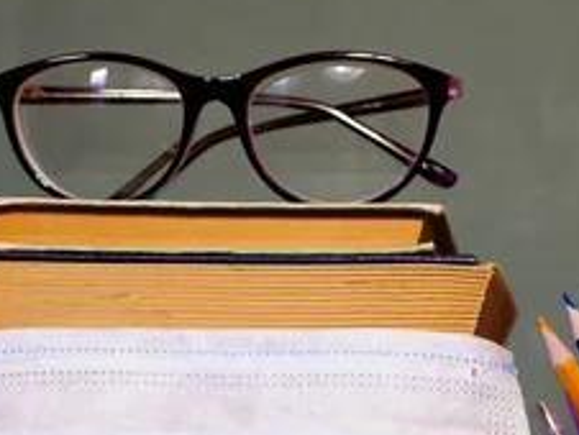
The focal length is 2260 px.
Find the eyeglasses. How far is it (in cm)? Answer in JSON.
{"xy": [265, 103], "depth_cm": 75.1}
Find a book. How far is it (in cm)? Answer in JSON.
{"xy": [226, 290], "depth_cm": 62.6}
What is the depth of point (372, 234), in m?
0.632
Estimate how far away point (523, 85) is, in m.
0.909
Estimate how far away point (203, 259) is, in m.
0.623
